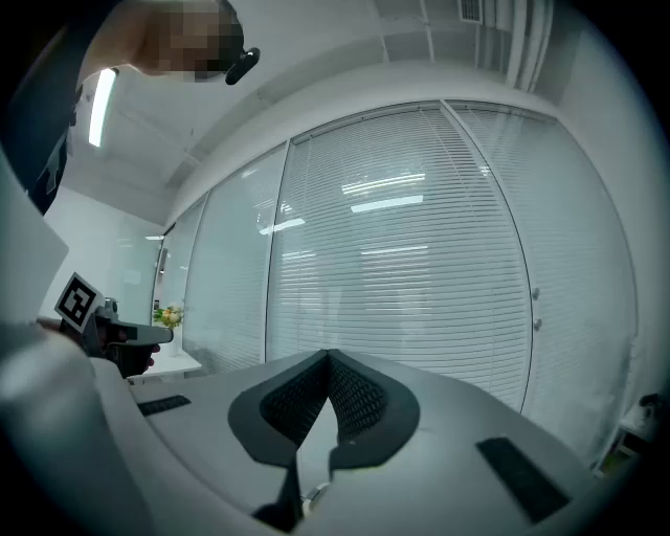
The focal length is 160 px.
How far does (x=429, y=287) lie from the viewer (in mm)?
462

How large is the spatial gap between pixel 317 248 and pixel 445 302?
505mm

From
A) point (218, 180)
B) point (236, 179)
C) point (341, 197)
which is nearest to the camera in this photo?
point (341, 197)

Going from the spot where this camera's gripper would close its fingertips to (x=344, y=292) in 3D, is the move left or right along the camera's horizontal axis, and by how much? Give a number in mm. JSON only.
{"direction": "right", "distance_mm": 40}

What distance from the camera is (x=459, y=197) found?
18.79 inches

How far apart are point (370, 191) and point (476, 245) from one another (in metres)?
0.455

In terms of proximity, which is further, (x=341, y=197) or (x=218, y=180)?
(x=218, y=180)

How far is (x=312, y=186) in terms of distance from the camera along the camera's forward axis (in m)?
0.741

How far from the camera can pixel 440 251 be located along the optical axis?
0.471 m

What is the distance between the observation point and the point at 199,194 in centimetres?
136.2

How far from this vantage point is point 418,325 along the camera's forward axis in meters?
0.450

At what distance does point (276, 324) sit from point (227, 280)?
0.448 meters

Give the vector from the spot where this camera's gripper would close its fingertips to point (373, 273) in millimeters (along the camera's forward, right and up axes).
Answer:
(433, 137, 32)

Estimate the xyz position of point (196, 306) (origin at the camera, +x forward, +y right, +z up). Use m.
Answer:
(0.923, -1.025, -0.284)

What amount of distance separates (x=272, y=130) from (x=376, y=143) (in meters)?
1.043

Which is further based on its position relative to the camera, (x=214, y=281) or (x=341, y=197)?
(x=214, y=281)

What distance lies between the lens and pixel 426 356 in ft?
1.369

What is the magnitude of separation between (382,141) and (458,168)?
38.5 cm

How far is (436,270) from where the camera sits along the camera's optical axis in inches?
18.30

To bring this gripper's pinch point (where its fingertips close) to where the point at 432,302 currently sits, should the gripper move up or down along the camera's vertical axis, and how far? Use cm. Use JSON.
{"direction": "down", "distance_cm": 5.6}

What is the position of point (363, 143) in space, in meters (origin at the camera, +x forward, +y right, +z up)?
(0.695, 0.145, 0.645)

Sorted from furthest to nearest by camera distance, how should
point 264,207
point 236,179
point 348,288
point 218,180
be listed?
1. point 218,180
2. point 236,179
3. point 264,207
4. point 348,288

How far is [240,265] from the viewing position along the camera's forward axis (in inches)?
31.30

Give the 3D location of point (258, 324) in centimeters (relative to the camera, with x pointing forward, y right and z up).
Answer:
(66.2, -35.7, -25.9)

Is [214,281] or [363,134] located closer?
[363,134]

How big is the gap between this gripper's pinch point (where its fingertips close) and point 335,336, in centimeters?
47.5

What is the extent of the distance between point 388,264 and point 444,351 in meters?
0.336
